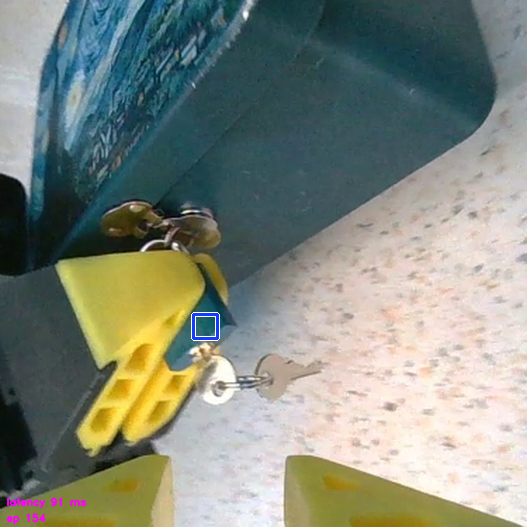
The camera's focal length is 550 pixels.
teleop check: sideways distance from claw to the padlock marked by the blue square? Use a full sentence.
The side offset from the fingertips to the padlock marked by the blue square works out to 6 mm to the left.
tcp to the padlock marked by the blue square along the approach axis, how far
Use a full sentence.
Only counting the approach direction, the padlock marked by the blue square is forward of the fingertip plane by 69 mm.
